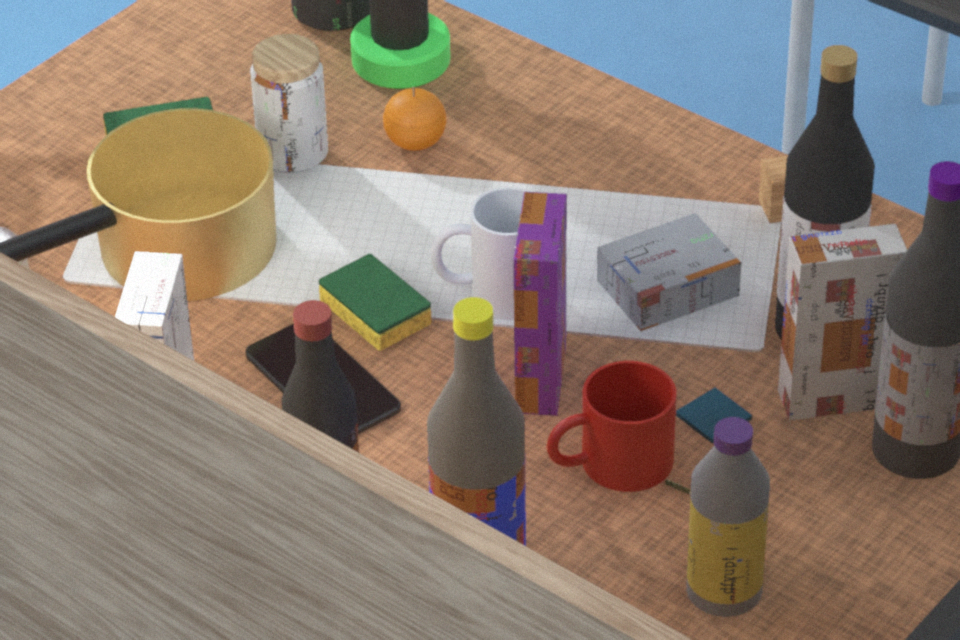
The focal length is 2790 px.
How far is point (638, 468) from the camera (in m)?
2.348
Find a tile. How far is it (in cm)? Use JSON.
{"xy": [710, 412], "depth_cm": 243.0}
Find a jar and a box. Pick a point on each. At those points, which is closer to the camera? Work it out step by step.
Jar: at (290, 101), depth: about 263.5 cm
Box: at (540, 302), depth: about 235.3 cm
Depths: 235.3 < 263.5
Closer to the camera: box
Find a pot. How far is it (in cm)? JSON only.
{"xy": [175, 185], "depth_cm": 267.2}
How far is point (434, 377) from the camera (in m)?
2.478
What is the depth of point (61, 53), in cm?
285.9
